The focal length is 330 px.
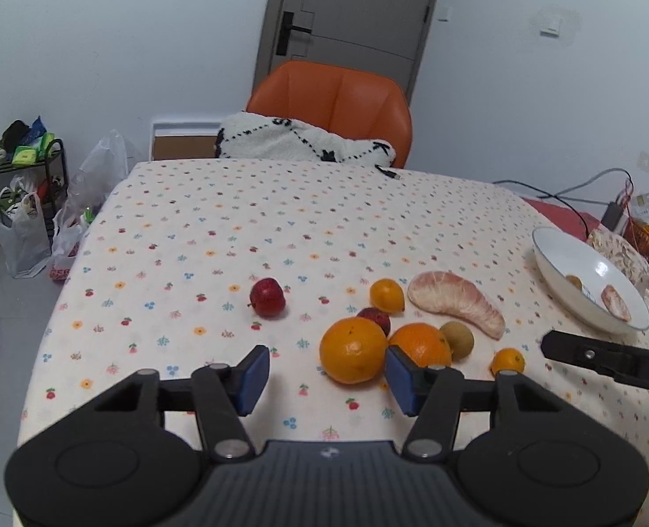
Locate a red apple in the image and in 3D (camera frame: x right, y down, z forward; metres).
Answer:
[267, 296], at (-0.037, 0.021, 0.211)

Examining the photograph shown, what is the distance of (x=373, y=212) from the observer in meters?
0.39

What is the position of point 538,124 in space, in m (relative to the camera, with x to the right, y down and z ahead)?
(0.798, -0.531, 0.966)

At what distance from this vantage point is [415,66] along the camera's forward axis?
1587 mm

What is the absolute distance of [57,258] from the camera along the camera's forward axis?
102.9cm

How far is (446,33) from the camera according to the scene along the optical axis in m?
1.34

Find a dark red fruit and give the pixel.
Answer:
(375, 318)

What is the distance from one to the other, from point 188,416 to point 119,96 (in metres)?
1.68

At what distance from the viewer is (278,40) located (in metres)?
1.32

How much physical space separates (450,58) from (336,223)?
1.55 meters

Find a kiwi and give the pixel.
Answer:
(456, 339)

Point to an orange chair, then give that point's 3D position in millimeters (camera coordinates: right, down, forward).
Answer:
(332, 107), at (23, -469, 915)

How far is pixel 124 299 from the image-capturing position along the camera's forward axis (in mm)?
204

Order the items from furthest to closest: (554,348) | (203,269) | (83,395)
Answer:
(203,269) > (554,348) > (83,395)

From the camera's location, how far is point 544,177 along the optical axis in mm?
985

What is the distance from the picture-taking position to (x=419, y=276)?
26.8 cm

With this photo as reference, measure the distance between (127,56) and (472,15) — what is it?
5.433 feet

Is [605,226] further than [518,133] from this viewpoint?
No

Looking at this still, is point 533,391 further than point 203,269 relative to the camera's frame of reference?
No

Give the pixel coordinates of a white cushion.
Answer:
(303, 142)

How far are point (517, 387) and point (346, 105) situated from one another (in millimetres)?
971

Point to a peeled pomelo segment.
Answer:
[458, 303]

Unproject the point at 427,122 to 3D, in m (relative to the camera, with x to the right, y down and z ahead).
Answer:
(0.548, -0.765, 1.603)
